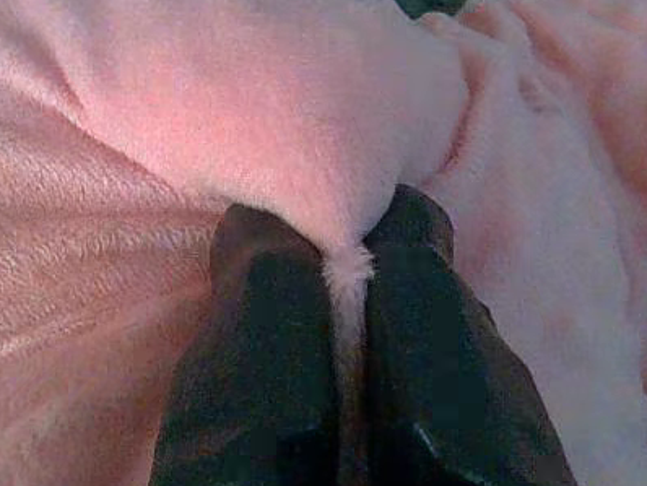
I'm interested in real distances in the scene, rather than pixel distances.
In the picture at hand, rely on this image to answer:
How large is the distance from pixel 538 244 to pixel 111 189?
7.5 centimetres

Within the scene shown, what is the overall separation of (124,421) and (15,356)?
0.018m

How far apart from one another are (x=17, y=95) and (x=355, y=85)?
0.181ft

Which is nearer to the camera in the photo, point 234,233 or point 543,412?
point 543,412

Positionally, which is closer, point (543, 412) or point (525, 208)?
point (543, 412)

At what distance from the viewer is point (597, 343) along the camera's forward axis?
11.5 centimetres

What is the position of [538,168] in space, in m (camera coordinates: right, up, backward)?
(0.042, 0.015, -0.133)

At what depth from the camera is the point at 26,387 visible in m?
0.085

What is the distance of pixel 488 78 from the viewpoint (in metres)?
0.136

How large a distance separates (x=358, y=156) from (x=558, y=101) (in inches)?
3.68

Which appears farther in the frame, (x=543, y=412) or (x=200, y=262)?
(x=200, y=262)

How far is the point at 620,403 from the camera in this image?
0.109m

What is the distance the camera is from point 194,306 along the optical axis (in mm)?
96

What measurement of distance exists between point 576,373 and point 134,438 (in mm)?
68

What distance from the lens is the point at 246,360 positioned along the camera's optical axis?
63 millimetres

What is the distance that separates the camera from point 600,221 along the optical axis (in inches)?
5.34

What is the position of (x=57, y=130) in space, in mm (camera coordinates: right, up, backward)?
(-42, 18, -101)

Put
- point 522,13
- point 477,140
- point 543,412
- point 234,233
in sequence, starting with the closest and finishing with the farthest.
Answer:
point 543,412, point 234,233, point 477,140, point 522,13

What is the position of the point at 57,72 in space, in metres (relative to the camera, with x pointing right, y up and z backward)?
(-0.043, 0.028, -0.104)

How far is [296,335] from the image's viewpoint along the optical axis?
0.215 ft

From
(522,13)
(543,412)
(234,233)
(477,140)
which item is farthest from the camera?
(522,13)

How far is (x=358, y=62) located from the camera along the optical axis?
0.314ft

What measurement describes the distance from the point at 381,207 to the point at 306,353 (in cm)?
2.7
